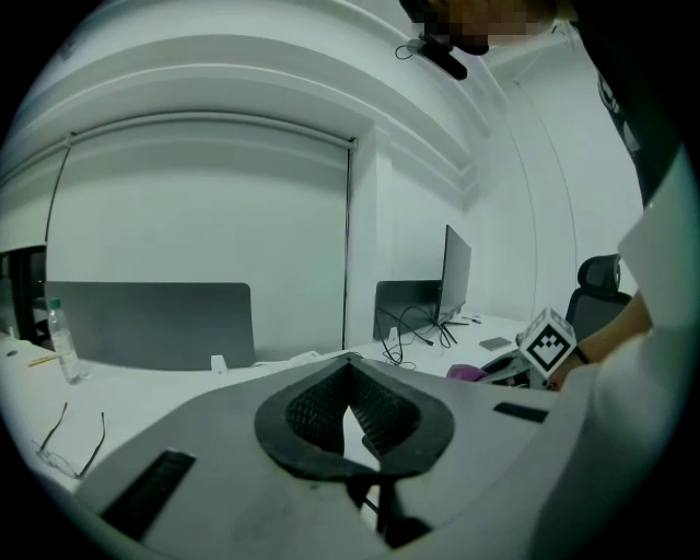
### Camera distance of pixel (x=212, y=385) in cm? Digits only.
29.9

### Which of pixel (x=265, y=368) and pixel (x=268, y=349) is the camera farther from?
pixel (x=268, y=349)

### How far apart are pixel (x=214, y=225) and pixel (x=313, y=300) in real space, point to point in cm? Digits only.
53.9

### Given 54 centimetres, is pixel (x=404, y=146) nearer the camera than that? Return a boolean.
False

### What distance is pixel (x=313, y=300) from the camera at in cm? Digits only.
77.5

### Camera-to-pixel (x=214, y=225) range in cm? Digits only.
53.8

### what's the real distance pixel (x=480, y=153) to pixel (x=265, y=368)
Report lengths in cm. Digits only.
202.2

### camera to pixel (x=480, y=153) distance pls
Report lengths in cm. Digits only.
98.9

